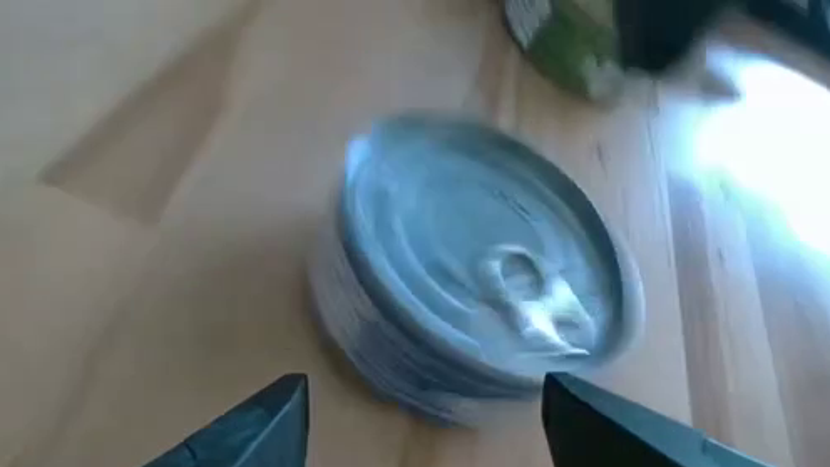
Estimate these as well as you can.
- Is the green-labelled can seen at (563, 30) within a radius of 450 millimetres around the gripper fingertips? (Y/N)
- Y.
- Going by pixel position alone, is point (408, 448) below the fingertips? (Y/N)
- Y.
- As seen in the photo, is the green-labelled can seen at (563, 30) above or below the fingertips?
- Above.
